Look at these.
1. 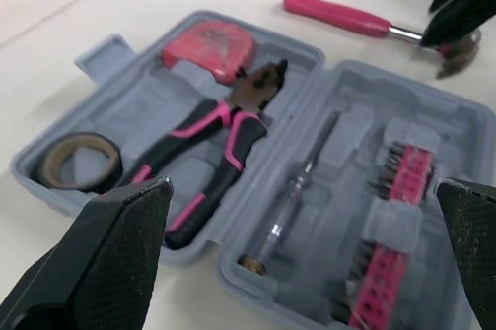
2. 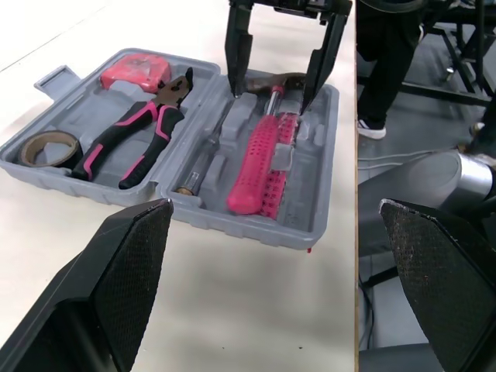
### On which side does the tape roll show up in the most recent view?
Left

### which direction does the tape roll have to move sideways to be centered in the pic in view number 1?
Right

